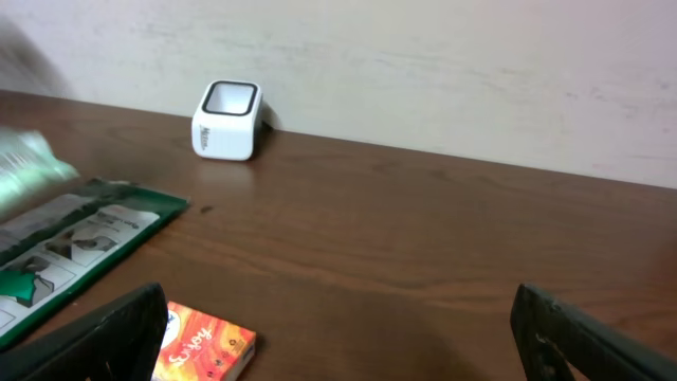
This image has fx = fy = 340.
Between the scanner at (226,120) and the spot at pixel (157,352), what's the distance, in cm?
42.8

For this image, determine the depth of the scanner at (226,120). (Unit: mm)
482

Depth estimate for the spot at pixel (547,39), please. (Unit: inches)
19.3

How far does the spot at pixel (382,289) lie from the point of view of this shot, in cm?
32.2

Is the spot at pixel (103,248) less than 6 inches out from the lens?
no

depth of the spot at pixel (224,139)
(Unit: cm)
48.7

